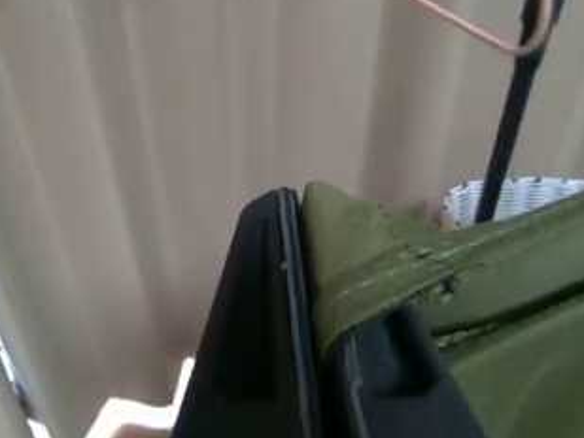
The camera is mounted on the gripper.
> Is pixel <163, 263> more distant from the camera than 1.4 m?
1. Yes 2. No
2. No
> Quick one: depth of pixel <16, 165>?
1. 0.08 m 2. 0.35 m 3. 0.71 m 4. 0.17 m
3. 0.71 m
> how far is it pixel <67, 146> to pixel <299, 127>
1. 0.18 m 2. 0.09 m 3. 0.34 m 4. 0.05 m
3. 0.34 m
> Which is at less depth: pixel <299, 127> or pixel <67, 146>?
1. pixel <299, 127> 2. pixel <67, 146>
2. pixel <67, 146>
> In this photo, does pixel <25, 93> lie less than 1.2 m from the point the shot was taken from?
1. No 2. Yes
2. Yes
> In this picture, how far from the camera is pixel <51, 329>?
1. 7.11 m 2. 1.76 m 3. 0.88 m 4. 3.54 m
3. 0.88 m
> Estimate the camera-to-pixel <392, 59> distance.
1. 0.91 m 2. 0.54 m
1. 0.91 m
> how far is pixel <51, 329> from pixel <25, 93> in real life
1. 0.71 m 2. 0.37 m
2. 0.37 m
